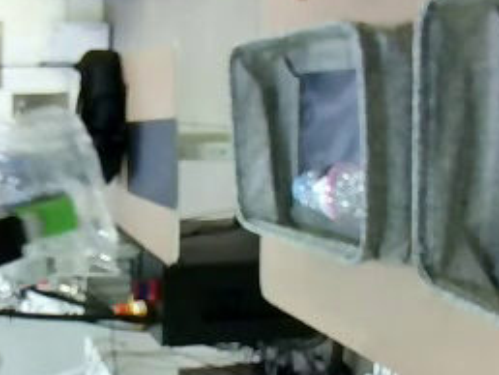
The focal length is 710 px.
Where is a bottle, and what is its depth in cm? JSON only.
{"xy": [333, 192], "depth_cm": 67.6}
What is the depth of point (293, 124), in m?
0.84
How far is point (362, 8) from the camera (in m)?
0.70
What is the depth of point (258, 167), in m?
0.85
